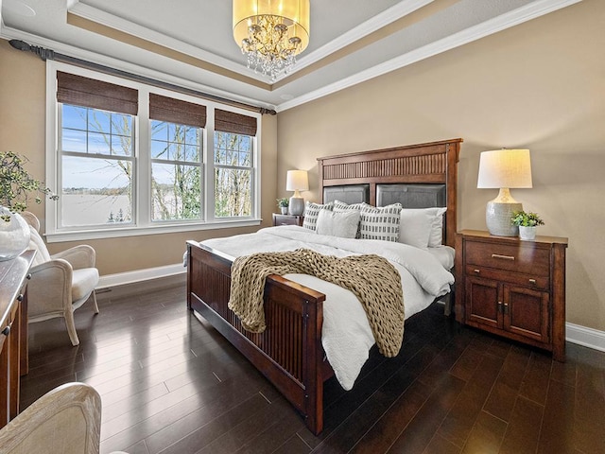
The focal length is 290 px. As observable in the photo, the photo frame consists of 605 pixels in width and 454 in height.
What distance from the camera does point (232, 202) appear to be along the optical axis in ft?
16.7

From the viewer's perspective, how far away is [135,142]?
13.0ft

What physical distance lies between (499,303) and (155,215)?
429 centimetres

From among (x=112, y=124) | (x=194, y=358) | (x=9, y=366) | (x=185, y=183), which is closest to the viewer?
(x=9, y=366)

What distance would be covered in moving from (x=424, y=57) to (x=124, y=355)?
4.13 metres

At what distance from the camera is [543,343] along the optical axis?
2193 millimetres

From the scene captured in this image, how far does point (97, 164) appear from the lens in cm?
375

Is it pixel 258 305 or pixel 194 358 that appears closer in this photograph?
pixel 258 305

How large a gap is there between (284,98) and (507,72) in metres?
3.28

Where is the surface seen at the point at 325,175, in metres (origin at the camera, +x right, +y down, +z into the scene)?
(0.35, -0.78, 4.36)

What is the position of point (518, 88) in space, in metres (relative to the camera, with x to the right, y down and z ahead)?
(1.99, -1.28, 2.67)

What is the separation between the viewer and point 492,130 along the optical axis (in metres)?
2.83

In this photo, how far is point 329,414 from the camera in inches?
62.9

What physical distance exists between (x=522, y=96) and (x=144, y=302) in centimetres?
434

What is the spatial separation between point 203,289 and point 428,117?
10.0 feet

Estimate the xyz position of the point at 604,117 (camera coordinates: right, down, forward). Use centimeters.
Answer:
(237, -86, 227)

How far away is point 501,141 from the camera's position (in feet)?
9.12

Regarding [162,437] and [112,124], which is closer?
[162,437]

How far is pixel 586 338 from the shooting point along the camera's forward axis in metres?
2.37

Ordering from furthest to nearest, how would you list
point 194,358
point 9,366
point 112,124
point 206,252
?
point 112,124 → point 206,252 → point 194,358 → point 9,366

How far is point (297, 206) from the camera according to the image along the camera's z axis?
15.0 feet

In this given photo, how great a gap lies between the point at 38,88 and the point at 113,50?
916mm

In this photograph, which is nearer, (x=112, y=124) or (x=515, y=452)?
(x=515, y=452)
